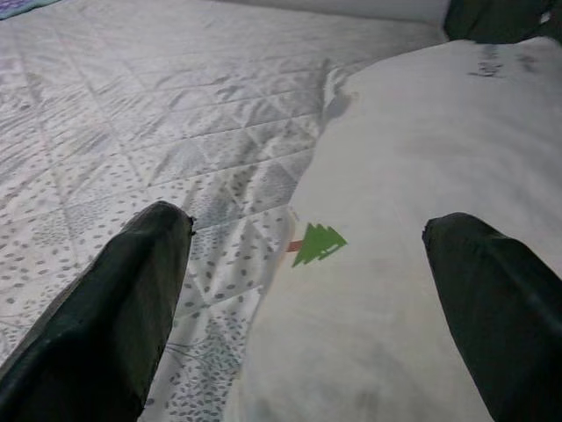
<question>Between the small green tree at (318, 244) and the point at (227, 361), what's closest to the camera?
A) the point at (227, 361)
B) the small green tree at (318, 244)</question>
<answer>B)</answer>
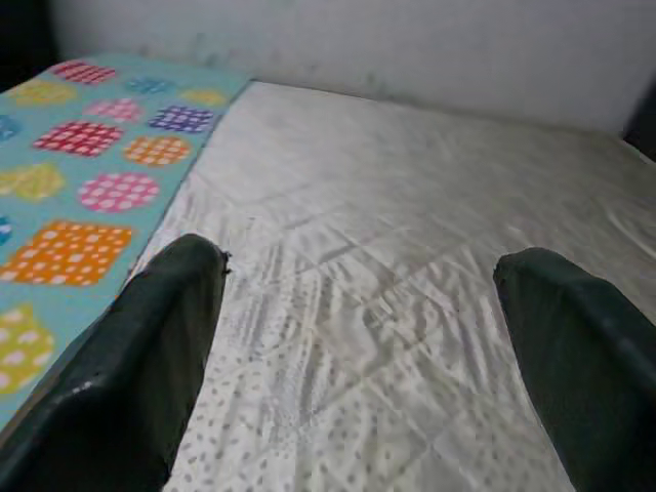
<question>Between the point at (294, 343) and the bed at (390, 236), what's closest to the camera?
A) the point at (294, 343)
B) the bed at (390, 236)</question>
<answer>A)</answer>
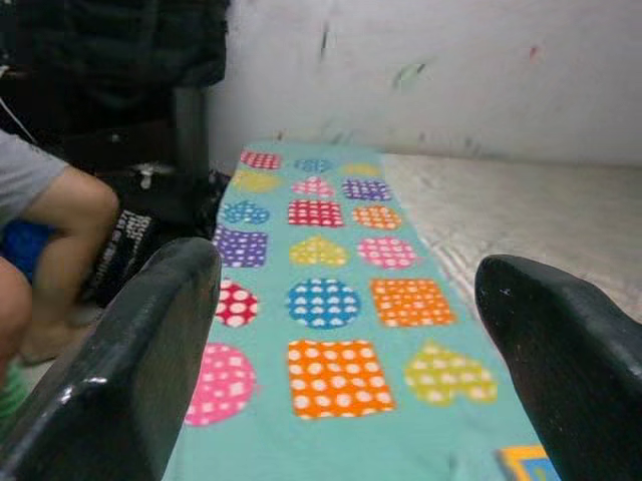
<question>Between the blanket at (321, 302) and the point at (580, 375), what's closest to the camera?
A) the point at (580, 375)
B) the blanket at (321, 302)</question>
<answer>A)</answer>
